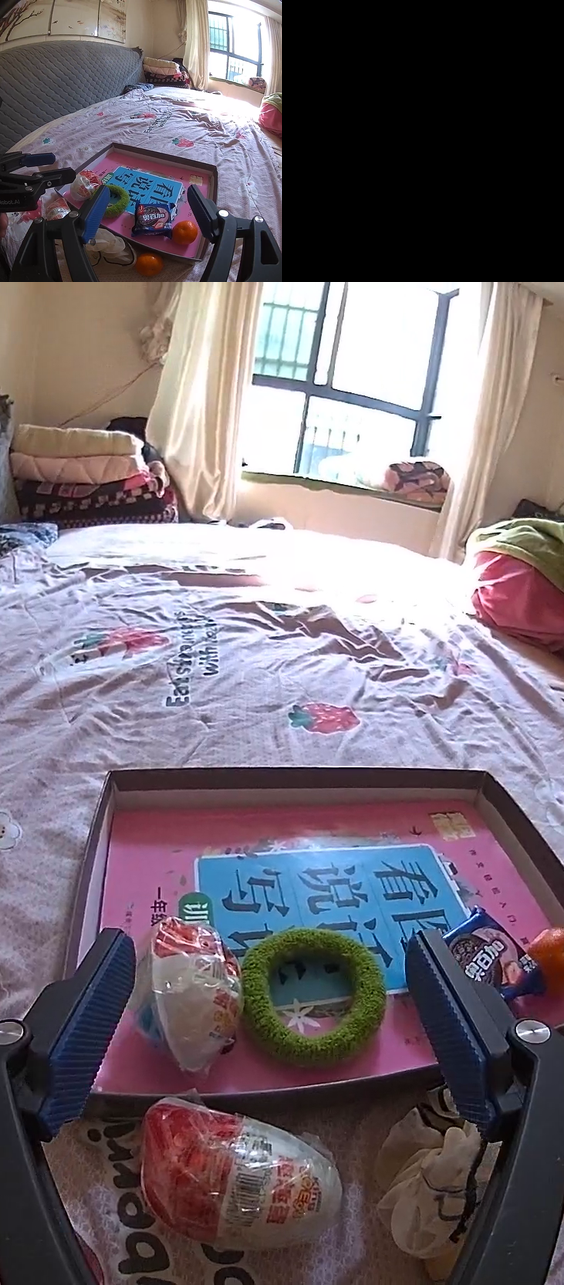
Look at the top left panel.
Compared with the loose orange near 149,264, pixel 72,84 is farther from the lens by 0.678 m.
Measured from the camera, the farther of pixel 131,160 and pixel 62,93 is pixel 62,93.
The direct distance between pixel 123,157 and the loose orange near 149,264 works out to 0.291 m.
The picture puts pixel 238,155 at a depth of 0.352 m.
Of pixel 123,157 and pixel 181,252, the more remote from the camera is pixel 123,157.
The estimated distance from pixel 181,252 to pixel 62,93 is 0.962 m.
